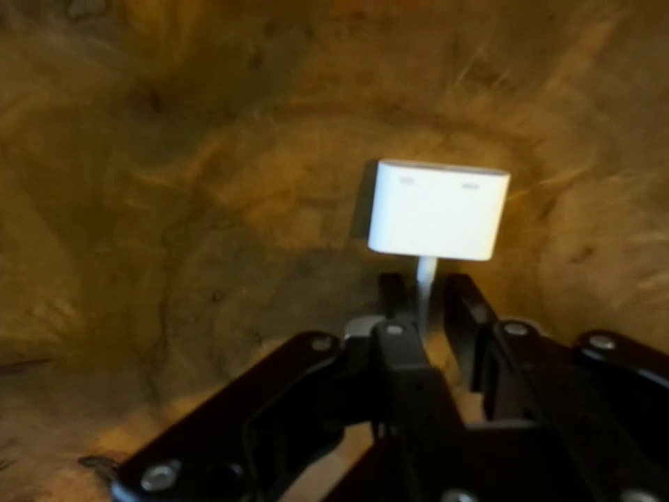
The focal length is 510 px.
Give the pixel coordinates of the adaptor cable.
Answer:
(439,211)

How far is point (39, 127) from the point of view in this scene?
0.12 m

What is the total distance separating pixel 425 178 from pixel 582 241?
2.11 inches

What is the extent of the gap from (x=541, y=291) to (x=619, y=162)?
0.152 feet

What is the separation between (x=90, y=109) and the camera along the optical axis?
0.417 feet

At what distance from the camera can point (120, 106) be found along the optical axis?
12.9 centimetres

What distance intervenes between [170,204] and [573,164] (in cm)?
11.8

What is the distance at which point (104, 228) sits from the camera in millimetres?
147

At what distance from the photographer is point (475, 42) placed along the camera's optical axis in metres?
0.13

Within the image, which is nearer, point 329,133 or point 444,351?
point 329,133

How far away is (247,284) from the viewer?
0.17m

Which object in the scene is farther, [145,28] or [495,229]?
[495,229]

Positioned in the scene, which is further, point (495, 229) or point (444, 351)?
point (444, 351)

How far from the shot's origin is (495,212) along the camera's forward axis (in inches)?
5.90

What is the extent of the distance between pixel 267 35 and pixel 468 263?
0.305ft

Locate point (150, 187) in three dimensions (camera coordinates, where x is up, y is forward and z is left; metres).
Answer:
(0.018, 0.147, 0.053)

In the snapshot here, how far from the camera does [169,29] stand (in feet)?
0.38

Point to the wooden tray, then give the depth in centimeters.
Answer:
(91,208), 14.3 centimeters

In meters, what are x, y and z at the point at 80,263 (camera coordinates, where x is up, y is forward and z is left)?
(-0.004, 0.145, 0.072)
